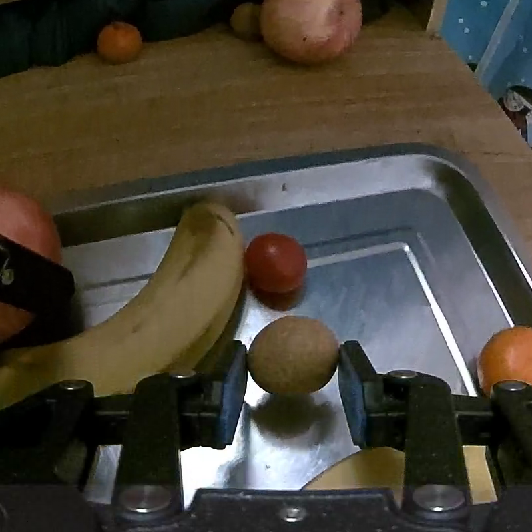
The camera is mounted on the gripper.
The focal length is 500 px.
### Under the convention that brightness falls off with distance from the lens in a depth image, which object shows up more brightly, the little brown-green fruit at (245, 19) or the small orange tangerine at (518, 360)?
The small orange tangerine

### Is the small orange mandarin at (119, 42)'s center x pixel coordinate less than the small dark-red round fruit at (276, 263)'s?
Yes

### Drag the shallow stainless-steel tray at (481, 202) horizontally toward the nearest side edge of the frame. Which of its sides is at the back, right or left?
Left

